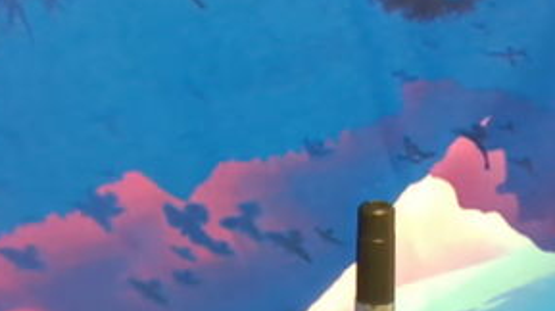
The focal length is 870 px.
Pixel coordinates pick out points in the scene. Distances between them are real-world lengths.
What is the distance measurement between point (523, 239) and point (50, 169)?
0.663 ft

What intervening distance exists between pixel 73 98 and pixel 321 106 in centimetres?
10.3

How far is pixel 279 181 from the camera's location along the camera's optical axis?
0.36 meters

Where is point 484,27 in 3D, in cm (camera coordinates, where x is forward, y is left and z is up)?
(39.5, -9.2, 5.6)

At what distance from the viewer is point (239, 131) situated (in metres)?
0.36

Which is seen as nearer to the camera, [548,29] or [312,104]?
[312,104]

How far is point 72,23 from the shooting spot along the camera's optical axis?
347 millimetres

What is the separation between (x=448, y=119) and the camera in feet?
1.25

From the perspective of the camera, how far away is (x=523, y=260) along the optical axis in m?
0.38

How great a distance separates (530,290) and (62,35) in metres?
0.22

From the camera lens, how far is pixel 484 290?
1.219ft

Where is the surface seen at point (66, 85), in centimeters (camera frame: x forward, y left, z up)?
(34.2, 8.4, 2.8)

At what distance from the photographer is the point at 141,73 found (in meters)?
0.35

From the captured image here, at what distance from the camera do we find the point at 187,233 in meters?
0.34

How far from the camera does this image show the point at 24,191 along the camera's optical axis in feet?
1.08

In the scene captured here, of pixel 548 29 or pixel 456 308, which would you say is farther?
pixel 548 29

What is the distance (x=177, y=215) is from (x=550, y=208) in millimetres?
165

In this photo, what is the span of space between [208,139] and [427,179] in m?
0.10

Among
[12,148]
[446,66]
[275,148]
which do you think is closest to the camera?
[12,148]

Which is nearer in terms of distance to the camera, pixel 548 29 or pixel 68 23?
pixel 68 23

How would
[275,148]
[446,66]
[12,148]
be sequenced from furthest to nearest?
[446,66]
[275,148]
[12,148]

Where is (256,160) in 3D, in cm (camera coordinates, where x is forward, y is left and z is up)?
(35.7, 0.9, -0.2)

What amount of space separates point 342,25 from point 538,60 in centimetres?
9.2
